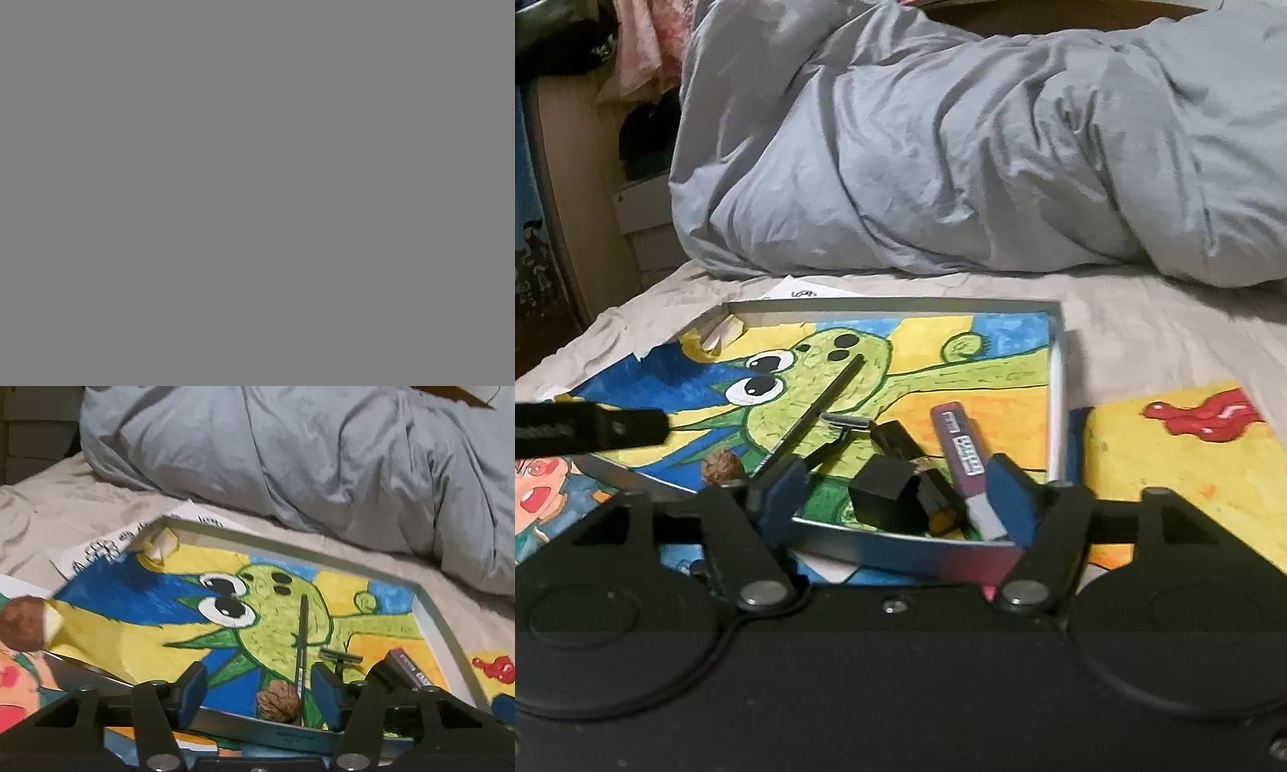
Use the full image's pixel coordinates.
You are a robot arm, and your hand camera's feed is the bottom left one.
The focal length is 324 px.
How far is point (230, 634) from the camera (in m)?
0.28
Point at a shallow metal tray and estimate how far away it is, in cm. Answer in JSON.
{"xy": [299, 549], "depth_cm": 39.9}
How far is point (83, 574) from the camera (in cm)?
22.5
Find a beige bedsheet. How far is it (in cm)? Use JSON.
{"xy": [18, 510], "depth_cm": 36.6}
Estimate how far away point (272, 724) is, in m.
0.18
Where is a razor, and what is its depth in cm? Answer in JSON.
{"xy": [341, 657], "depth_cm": 27.8}
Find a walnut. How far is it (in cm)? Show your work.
Location: (279, 700)
Edge pixels: (256, 701), (300, 701)
Apparent size = 300 - 256 = 44 px
Actual size ≈ 2.9 cm
Distance from the camera = focal length * actual size / apparent size = 324 * 2.9 / 44 = 21.4 cm
